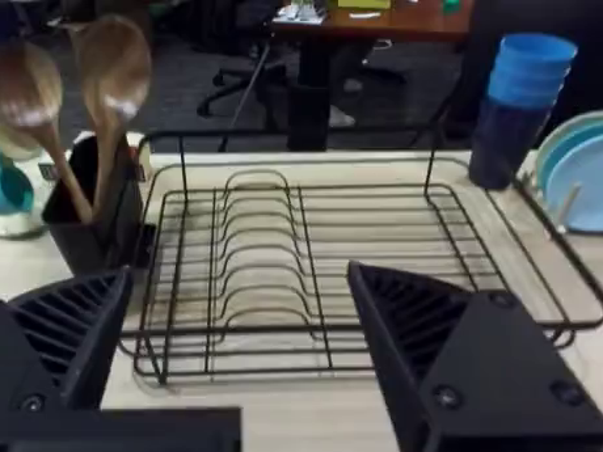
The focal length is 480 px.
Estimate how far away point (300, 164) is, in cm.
69.5
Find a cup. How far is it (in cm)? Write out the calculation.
Position in the image: (5, 188)
Opposite edges: (0, 154), (9, 214)
Span in pixels = √((9 − 0)² + (214 − 154)²) = 61 px
Real span ≈ 6.8 cm
Depth = focal length × real span / span in pixels = 480 × 6.8 / 61 = 53.5 cm
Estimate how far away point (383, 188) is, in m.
0.646
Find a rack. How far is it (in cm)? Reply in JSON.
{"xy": [261, 220], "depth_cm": 60.3}
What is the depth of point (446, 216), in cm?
59.7
